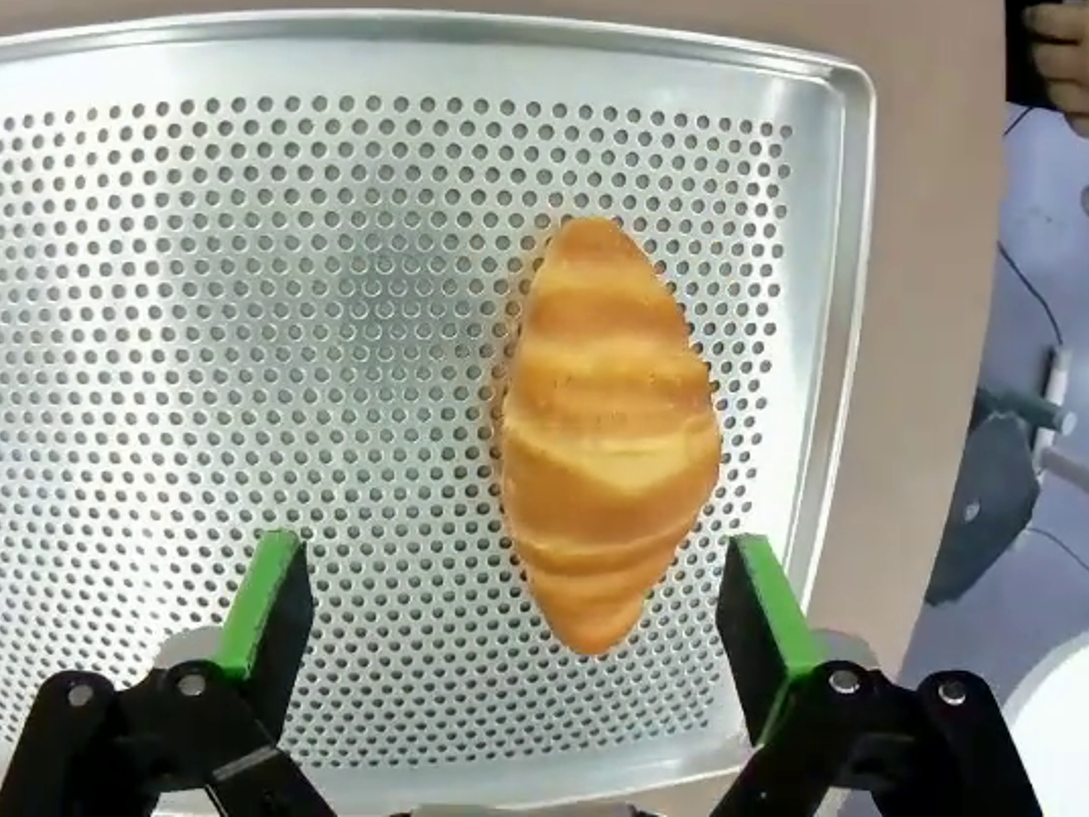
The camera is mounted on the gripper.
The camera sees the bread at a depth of eight inches.
